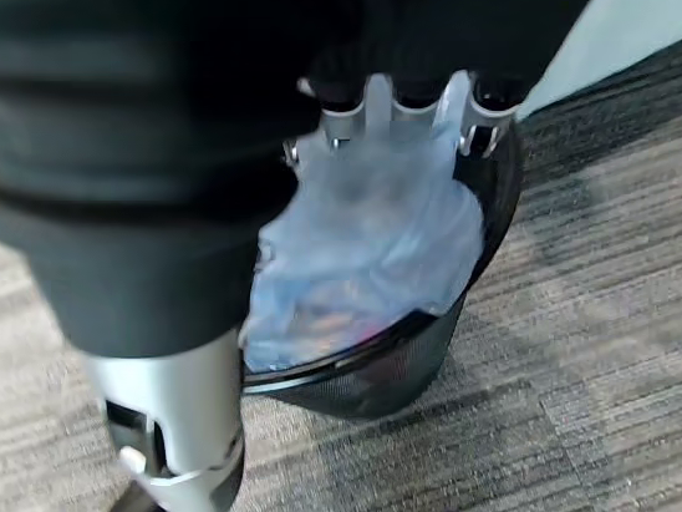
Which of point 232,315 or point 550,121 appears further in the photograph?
point 550,121

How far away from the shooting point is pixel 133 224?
7.0 cm

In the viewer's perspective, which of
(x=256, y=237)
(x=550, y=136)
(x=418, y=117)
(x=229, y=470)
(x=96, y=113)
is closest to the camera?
(x=96, y=113)

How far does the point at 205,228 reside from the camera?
7.2 centimetres

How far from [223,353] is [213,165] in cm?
5.2

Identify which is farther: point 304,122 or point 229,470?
point 229,470

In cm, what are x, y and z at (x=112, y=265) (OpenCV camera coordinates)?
(-4.3, 0.2, 7.4)

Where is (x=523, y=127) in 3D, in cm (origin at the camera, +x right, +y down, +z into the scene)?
(21.3, -14.9, 47.6)

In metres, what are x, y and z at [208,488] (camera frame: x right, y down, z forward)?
(-0.042, 0.074, 0.121)

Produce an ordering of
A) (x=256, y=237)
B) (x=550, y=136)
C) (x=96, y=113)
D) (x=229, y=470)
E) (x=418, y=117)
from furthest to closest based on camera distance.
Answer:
1. (x=550, y=136)
2. (x=418, y=117)
3. (x=229, y=470)
4. (x=256, y=237)
5. (x=96, y=113)

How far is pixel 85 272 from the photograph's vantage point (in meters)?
0.075

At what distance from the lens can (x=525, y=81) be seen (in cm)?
9.5

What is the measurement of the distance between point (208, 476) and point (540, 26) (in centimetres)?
14.3

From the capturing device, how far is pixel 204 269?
7.9cm

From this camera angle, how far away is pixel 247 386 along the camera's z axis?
189 mm

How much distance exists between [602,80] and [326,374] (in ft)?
1.712

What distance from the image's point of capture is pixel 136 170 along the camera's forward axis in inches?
2.56

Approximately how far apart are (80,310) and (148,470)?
0.187 feet

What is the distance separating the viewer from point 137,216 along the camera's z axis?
7.0cm

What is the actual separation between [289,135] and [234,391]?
76 mm

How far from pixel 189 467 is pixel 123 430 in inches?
0.92

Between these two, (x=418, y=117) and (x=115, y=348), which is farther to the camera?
(x=418, y=117)

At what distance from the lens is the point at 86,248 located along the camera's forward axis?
0.232ft
